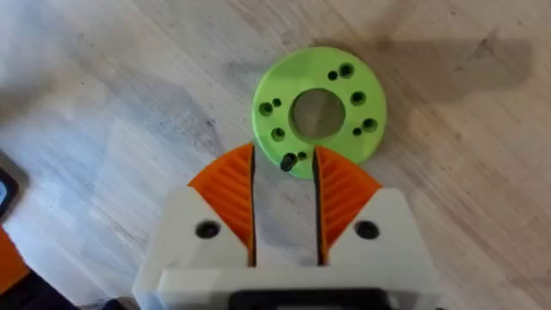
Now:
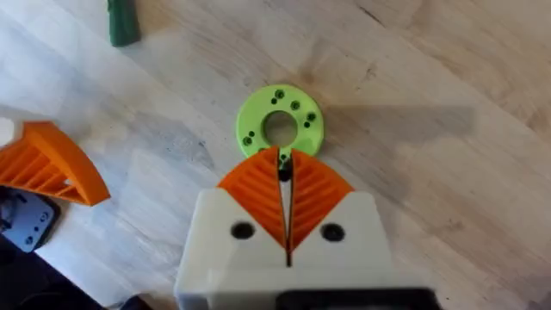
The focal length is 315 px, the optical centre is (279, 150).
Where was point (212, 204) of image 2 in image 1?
on the gripper
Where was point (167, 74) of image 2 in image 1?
[166, 12]
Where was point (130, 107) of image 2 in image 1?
[109, 56]
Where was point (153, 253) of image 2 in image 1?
[137, 255]
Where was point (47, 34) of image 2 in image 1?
out of view
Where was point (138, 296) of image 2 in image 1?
[117, 300]
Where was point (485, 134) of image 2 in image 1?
out of view
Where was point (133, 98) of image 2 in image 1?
[115, 44]
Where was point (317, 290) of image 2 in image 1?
on the gripper
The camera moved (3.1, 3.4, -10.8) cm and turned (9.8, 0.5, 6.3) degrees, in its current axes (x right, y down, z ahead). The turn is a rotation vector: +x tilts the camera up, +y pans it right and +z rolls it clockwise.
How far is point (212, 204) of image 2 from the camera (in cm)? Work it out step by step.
Match in image 1: it moves with the camera, so can't triangulate
Estimated depth ≈ 12.9 cm
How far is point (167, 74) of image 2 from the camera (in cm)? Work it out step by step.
Match in image 1: (166, 12)
Lens distortion: small
With the camera's turn undone = (166, 12) rotated by (-9.8, -0.5, -6.3) degrees = (158, 84)
Disparity in y = 84 − 74 = 10 px
Pixels from centre = 84 − 150 = -66 px
Depth = (focal length × move down − pixels from centre × move ahead) / disparity = (315 × 3.4 − (-66) × (-10.8)) / 10 = (1071 − 712.8) / 10 = 358.2 / 10 = 35.8 cm
